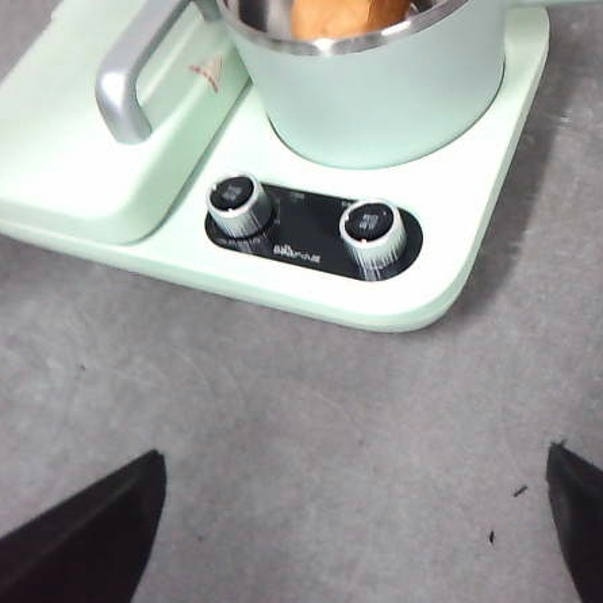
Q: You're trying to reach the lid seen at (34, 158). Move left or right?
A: left
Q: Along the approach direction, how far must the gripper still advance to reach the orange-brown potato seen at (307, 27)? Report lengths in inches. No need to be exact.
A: 10 in
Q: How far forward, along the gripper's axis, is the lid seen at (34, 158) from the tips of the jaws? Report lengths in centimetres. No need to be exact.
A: 28 cm
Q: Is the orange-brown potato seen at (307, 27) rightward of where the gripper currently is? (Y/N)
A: N
